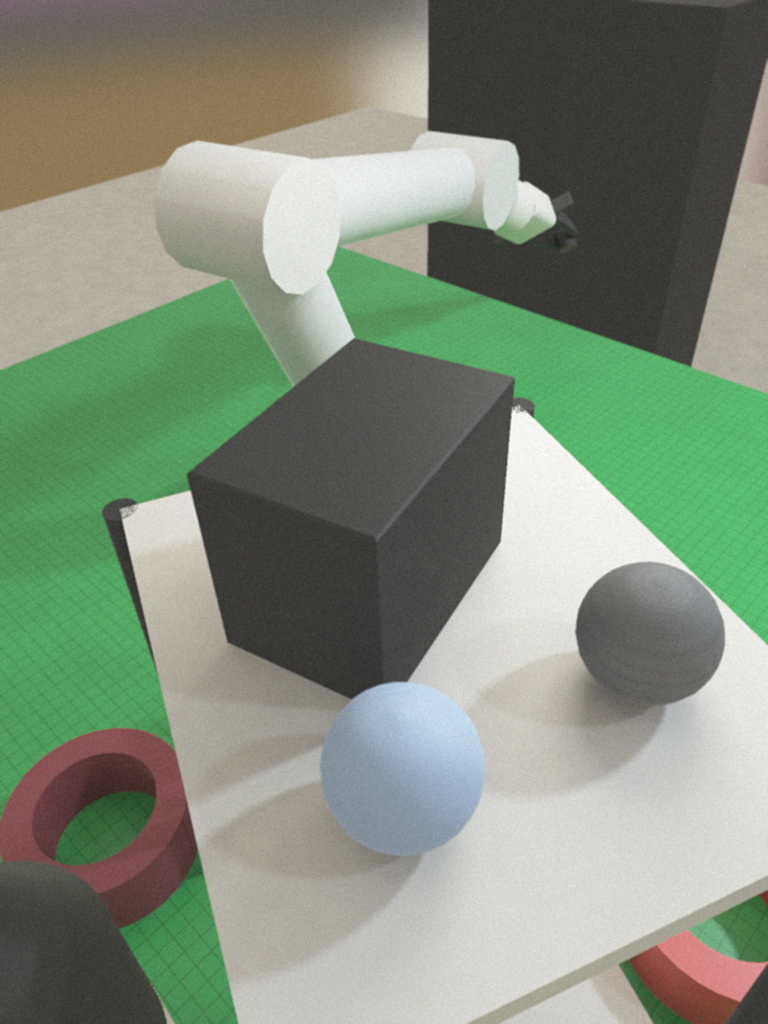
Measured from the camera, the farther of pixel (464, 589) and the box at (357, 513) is pixel (464, 589).
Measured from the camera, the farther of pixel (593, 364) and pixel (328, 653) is pixel (593, 364).
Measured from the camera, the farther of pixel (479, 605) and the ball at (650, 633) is pixel (479, 605).
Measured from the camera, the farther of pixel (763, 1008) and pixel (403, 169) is pixel (403, 169).
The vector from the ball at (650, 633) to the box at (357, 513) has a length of nine centimetres.
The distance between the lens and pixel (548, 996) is nineteen centimetres.
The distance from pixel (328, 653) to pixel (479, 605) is six centimetres.
